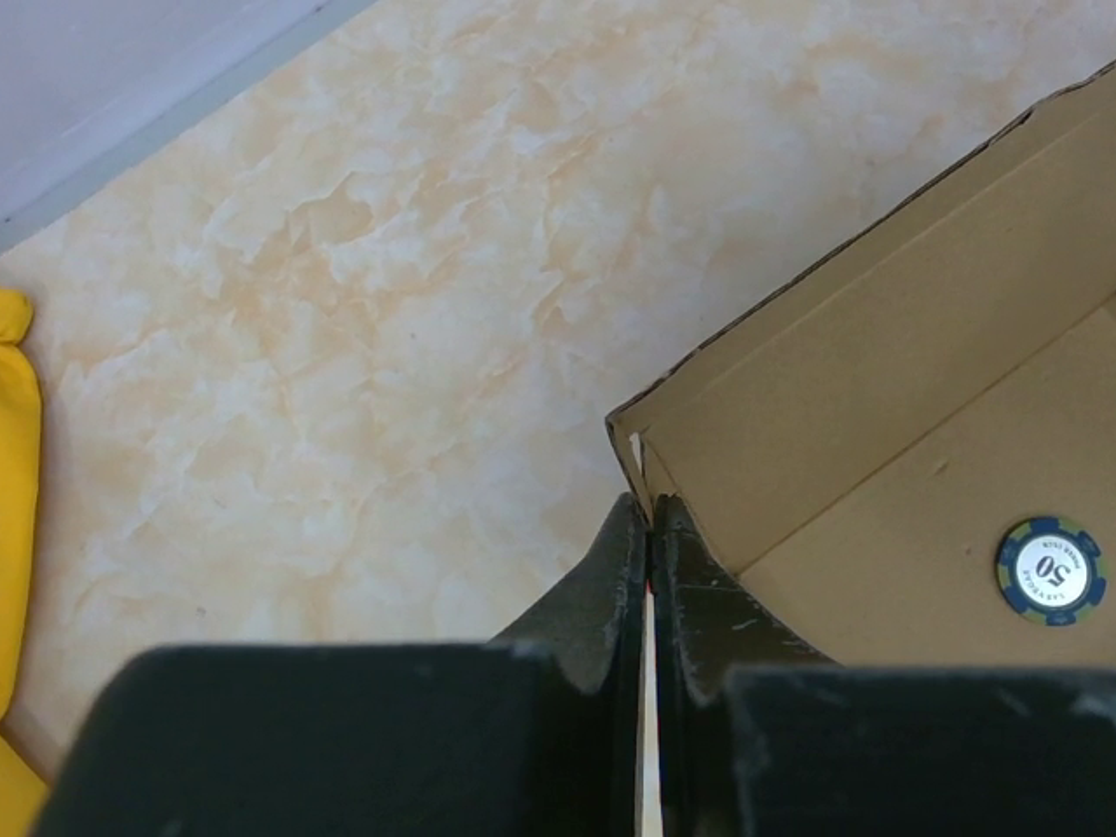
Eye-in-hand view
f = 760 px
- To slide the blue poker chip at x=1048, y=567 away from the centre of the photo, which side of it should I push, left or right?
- left
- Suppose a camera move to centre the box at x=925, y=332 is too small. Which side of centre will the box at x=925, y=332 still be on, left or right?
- right
